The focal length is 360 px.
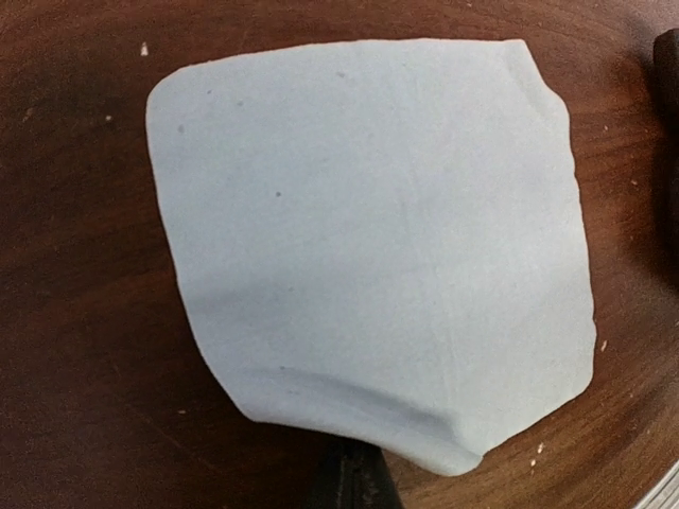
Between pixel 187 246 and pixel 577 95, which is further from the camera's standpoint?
pixel 577 95

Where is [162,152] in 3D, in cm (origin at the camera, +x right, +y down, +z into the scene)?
(-4.7, -2.8, 7.9)

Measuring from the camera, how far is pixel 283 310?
0.291 ft

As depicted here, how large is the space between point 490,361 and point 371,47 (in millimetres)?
103

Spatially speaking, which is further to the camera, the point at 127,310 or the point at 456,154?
the point at 456,154

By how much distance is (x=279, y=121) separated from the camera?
0.282 ft

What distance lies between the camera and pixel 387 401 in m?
0.097

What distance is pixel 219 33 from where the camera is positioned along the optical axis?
8.0 cm

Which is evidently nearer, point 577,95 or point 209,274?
point 209,274

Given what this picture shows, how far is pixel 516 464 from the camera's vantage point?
0.114 m

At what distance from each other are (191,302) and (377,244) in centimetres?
5.0

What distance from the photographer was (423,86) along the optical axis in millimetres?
96

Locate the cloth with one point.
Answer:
(371, 244)

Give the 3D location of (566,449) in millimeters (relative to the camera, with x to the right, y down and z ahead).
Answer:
(94, 80, 121)

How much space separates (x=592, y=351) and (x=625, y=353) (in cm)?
3.0

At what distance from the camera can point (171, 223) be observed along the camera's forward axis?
0.264ft

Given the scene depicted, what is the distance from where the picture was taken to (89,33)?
0.228 feet

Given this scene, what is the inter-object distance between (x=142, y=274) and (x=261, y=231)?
0.107 ft
